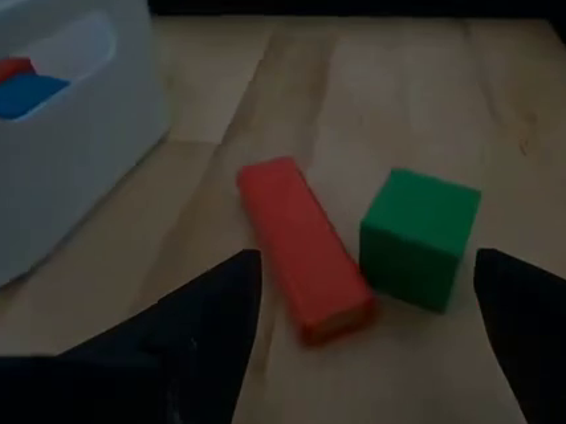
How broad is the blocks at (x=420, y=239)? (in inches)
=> 1.2
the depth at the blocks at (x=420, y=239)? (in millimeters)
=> 124
